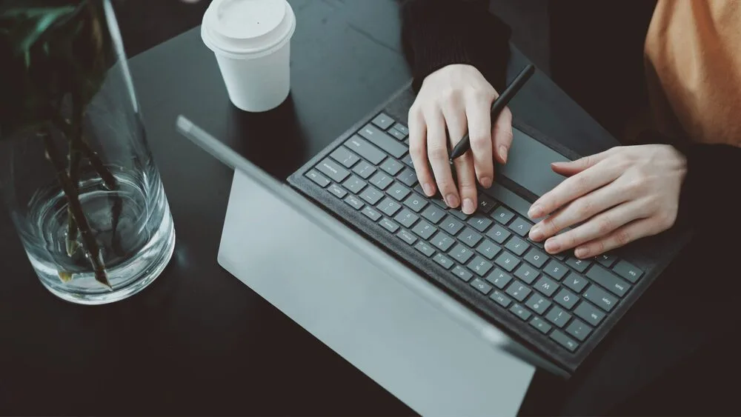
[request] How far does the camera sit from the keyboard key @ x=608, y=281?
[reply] 80.0 cm.
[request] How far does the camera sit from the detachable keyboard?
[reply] 81.3 cm.
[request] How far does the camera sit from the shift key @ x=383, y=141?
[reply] 88.7 cm.
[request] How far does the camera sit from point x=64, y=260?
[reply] 78.1 cm.
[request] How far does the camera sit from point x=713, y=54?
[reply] 92.8 cm.
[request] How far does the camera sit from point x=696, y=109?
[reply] 95.1 cm.
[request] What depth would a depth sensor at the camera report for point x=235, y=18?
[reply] 87.0 cm.
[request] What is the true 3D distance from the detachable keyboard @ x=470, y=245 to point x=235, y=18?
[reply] 28.3 cm.
